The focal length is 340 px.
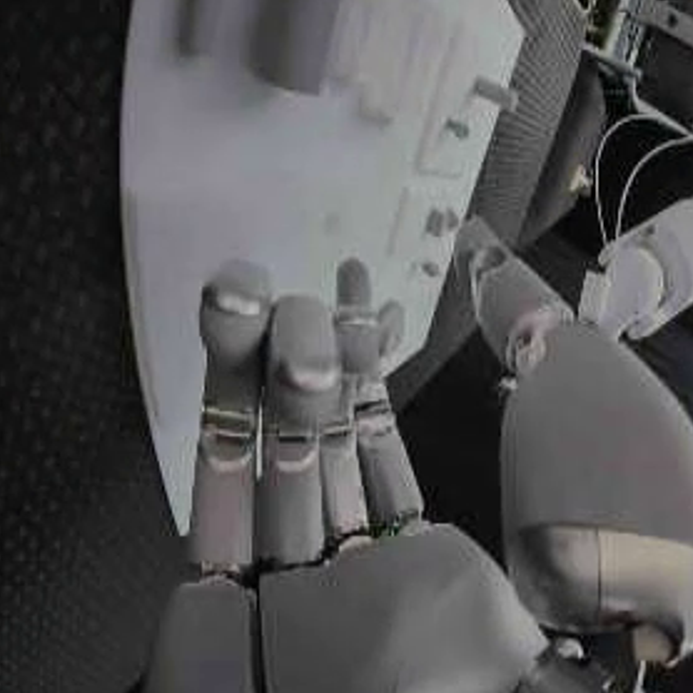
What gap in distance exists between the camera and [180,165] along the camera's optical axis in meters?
0.136

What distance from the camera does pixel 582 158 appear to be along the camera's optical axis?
4.068 feet

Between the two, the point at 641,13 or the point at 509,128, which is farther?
the point at 641,13

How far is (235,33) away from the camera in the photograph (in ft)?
0.397

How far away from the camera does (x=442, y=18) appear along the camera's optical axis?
7.65 inches

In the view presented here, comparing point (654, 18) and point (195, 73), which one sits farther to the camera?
point (654, 18)

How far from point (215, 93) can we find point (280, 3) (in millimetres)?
42

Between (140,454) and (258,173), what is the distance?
15.3cm

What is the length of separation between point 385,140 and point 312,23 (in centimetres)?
12.3

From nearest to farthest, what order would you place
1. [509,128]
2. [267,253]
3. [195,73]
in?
[195,73] → [267,253] → [509,128]

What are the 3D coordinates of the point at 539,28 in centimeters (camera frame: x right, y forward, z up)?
(23.1, 30.7, 34.0)

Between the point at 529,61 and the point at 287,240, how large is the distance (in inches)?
15.30

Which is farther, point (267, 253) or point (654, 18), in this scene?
point (654, 18)

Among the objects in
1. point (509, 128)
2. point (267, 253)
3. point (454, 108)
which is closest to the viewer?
point (267, 253)

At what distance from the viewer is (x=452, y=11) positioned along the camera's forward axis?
19.6 centimetres

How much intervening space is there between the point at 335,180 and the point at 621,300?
0.346 metres

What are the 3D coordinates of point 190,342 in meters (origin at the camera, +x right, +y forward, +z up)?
(-0.088, 0.181, 0.001)

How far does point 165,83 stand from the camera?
0.369 feet

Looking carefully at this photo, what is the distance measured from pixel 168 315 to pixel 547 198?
150.5 centimetres

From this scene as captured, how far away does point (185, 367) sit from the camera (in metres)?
0.185

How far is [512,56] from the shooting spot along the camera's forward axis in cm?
28.9

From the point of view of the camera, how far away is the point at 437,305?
48.7 cm

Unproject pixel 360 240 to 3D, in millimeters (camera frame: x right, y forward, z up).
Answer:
(10, 263, 68)
